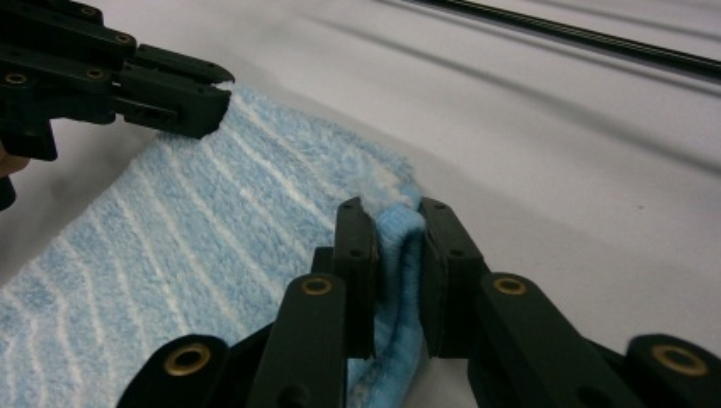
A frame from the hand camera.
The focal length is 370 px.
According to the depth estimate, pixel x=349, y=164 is 105 mm from the camera.
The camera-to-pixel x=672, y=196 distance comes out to 97 mm.
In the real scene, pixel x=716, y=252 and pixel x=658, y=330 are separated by 24 mm, point to point.
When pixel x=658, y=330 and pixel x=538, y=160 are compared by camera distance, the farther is pixel x=538, y=160.
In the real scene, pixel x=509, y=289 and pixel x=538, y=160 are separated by 62 mm, point to point.
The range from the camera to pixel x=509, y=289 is 68 mm.
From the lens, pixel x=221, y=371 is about 52 mm away.
